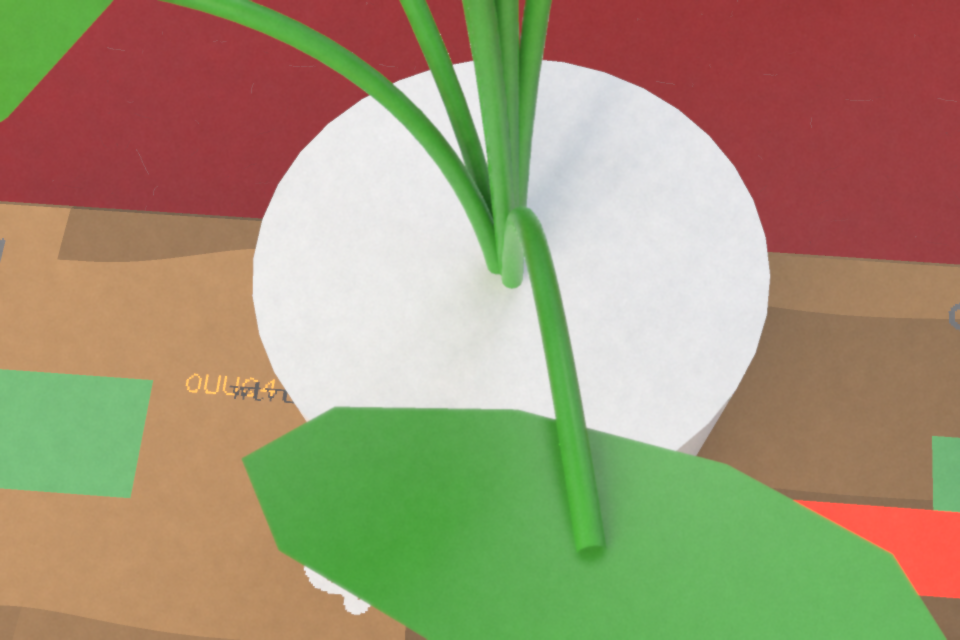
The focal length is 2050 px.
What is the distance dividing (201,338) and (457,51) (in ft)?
3.601

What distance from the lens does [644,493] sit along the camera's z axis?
0.269 metres

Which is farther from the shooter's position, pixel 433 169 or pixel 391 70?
pixel 391 70

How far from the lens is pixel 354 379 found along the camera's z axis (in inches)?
14.53

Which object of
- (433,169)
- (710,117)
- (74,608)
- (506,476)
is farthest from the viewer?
(710,117)

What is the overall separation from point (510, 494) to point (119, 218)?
24.6cm

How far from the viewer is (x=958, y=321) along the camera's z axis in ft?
1.544

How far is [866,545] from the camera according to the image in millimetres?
268

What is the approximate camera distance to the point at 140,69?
1.549 meters

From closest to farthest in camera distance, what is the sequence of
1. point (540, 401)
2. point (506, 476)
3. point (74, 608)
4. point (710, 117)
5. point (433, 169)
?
point (506, 476)
point (540, 401)
point (433, 169)
point (74, 608)
point (710, 117)

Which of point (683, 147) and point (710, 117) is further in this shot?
point (710, 117)

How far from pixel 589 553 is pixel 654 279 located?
123mm

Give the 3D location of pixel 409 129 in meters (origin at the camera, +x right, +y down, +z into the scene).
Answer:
(-0.012, -0.032, 0.342)

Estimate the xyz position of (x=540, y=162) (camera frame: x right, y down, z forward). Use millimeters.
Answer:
(12, -30, 391)

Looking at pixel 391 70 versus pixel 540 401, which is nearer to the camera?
pixel 540 401

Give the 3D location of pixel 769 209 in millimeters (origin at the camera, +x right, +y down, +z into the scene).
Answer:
(208, -80, 1474)

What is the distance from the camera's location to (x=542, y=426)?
27.5 centimetres

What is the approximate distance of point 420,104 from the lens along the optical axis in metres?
0.399

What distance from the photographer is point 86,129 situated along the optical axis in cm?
152.3

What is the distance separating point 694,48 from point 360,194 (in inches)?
46.69

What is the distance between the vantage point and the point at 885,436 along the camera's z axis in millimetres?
457

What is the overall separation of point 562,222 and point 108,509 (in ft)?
0.437

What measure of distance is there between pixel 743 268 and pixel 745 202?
1.5cm
